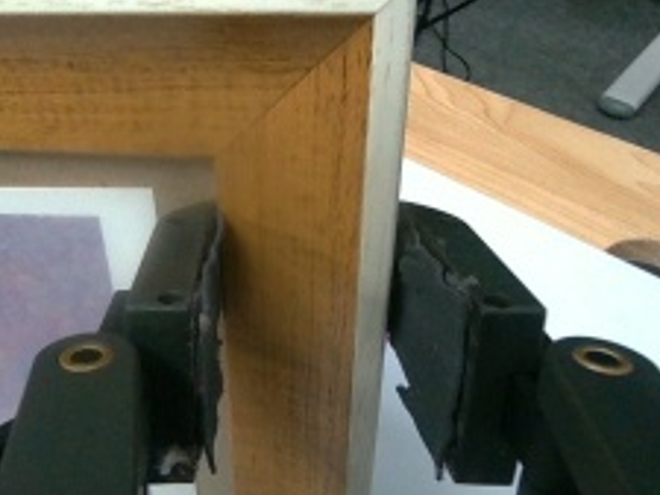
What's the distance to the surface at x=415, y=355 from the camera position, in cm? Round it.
Roughly 9cm.
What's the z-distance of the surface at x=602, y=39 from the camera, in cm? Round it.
Roughly 149cm.
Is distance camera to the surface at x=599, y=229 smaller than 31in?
Yes.
